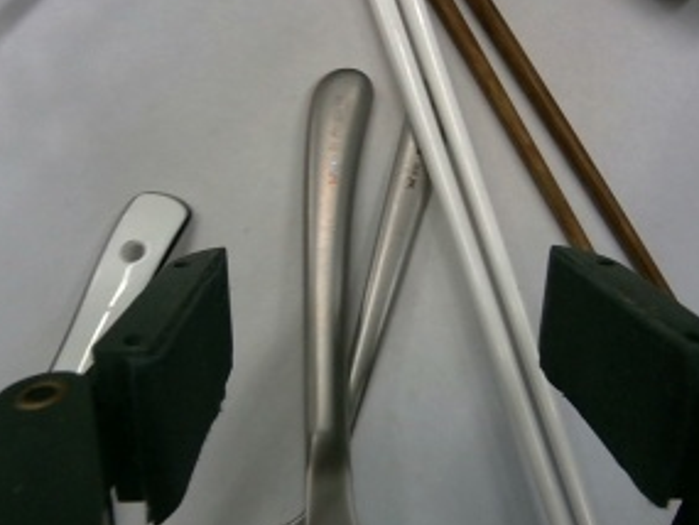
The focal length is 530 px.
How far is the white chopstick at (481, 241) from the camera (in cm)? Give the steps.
True span ≈ 1.2 cm
Endpoints: (462, 248), (500, 236)
Span in the image = √((500 − 462)² + (248 − 236)²) = 40 px
Distance from the camera = focal length × true span / span in the image = 530 × 1.2 / 40 = 15.9 cm
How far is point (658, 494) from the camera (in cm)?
7.1
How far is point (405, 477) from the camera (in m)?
0.14
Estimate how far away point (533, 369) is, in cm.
15.1
